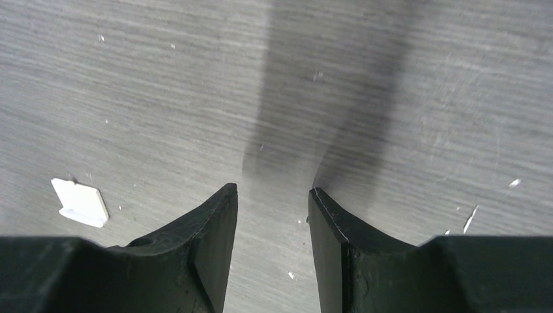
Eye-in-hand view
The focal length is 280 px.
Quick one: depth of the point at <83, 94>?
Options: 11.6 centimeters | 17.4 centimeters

17.4 centimeters

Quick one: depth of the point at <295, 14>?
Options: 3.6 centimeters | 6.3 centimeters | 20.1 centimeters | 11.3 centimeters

11.3 centimeters

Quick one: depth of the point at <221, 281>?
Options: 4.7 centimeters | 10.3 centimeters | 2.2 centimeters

10.3 centimeters

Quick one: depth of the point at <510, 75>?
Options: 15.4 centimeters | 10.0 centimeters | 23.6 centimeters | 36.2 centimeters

10.0 centimeters

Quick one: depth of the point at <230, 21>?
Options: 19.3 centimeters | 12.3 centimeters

12.3 centimeters

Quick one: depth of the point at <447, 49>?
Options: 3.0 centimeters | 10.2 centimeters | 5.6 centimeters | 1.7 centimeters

10.2 centimeters

